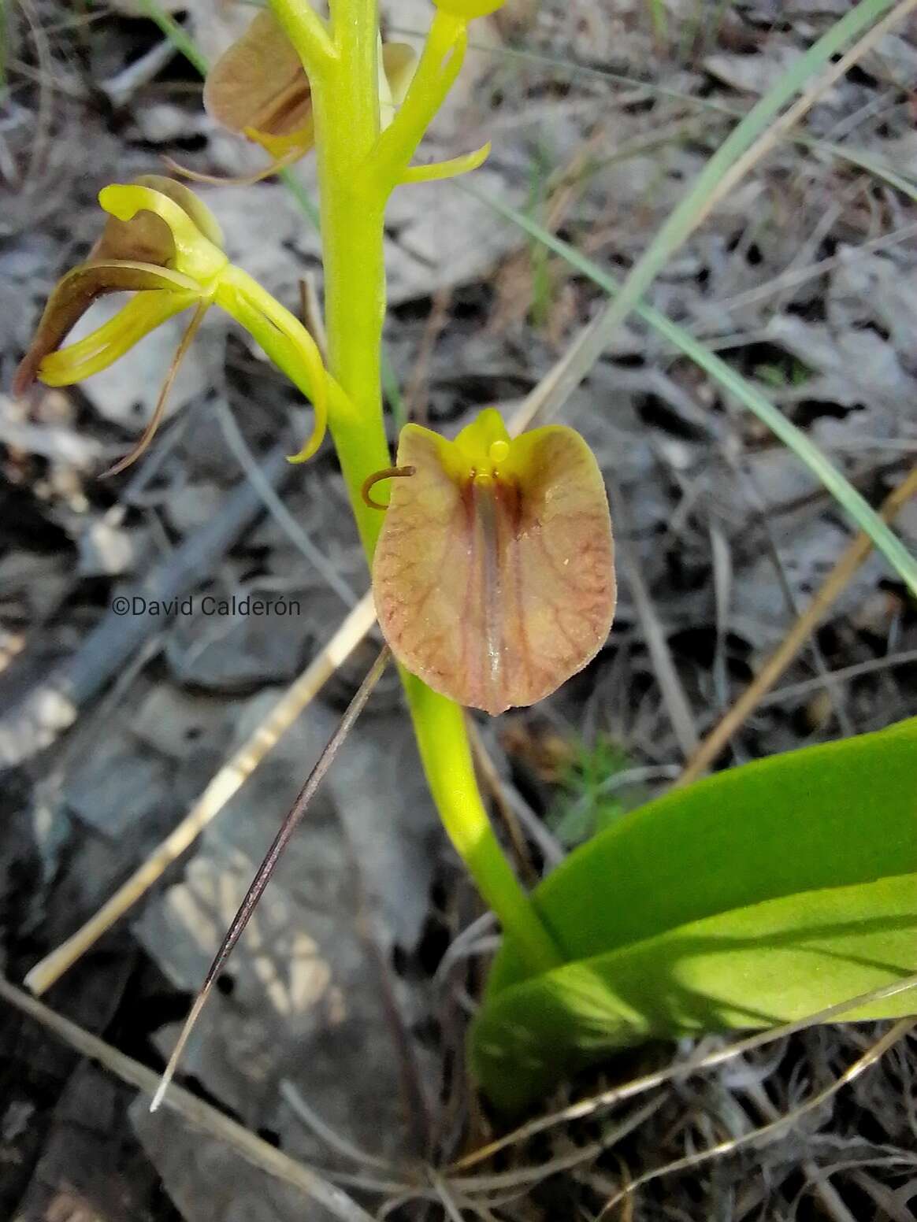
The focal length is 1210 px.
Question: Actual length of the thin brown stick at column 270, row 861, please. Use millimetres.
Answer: 25 millimetres end to end.

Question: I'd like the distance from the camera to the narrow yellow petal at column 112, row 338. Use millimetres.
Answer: It's roughly 60 millimetres from the lens.

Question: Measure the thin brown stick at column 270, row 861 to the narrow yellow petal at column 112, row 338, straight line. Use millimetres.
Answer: 27 millimetres

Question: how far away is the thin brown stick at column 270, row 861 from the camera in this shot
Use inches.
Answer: Around 2.2 inches.

